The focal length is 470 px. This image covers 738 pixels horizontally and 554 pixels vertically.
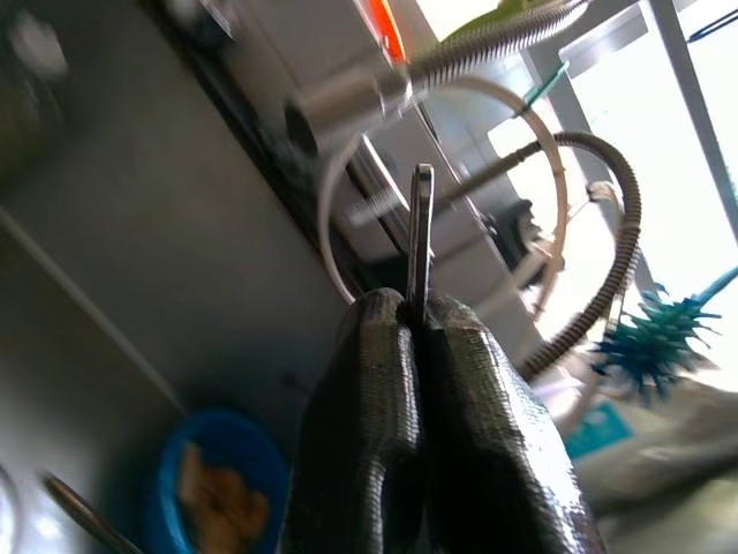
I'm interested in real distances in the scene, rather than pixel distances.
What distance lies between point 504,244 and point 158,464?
0.394m

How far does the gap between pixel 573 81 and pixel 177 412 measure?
520 mm

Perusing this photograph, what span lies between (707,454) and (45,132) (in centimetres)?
59.5

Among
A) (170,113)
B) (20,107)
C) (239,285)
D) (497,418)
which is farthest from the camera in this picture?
(239,285)

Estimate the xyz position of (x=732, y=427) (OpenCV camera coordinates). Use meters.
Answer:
(0.304, 0.129, 0.385)

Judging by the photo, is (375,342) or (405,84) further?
(405,84)

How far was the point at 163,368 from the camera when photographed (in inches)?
18.33

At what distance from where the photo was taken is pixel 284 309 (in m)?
0.437

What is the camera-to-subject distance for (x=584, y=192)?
414mm

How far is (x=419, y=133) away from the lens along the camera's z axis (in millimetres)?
438

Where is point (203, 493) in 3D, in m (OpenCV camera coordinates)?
(-0.158, 0.202, 0.421)

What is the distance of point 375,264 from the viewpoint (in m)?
0.466

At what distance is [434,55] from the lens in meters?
0.198

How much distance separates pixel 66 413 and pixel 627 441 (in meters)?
0.491

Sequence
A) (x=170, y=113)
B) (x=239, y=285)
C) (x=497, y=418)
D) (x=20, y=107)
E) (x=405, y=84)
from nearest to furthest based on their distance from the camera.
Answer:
(x=497, y=418)
(x=405, y=84)
(x=20, y=107)
(x=170, y=113)
(x=239, y=285)

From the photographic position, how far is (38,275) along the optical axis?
0.414 meters

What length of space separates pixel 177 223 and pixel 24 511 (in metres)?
0.240

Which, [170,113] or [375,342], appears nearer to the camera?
[375,342]

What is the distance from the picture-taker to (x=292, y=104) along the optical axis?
17.9cm

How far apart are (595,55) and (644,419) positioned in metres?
0.350

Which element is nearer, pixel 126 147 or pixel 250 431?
pixel 126 147

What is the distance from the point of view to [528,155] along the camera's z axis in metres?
0.399

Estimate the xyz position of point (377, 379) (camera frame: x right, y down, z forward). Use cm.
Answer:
(0.1, 1.4, 6.3)
